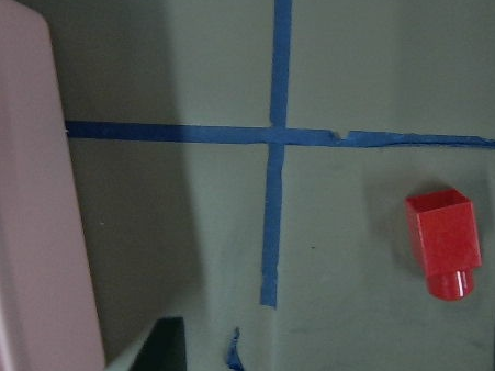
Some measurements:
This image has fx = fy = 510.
Vertical misalignment, gripper frame, to the red block @ column 440, row 215: how much and which way, in inches? Just the number. Count up as positive.

0.3

Distance the end effector must still advance to draw even with the red block @ column 440, row 215, in inches? Just the number.

4.5

lateral offset of the red block @ column 440, row 215 from the gripper fingers, in inches? Just the number. Positive means right.

2.5

